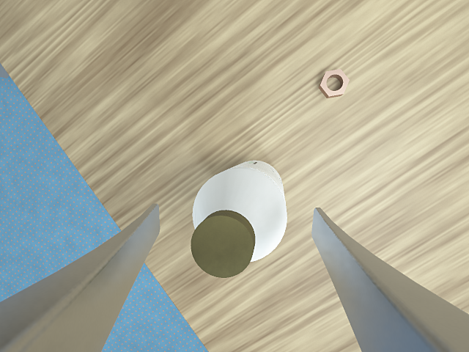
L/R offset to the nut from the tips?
10.2 cm right, approximately.

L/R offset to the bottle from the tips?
0.3 cm left, approximately.

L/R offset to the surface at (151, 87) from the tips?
10.2 cm left, approximately.

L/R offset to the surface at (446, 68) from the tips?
21.4 cm right, approximately.

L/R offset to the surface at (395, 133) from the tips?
16.8 cm right, approximately.

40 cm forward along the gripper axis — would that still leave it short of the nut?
no

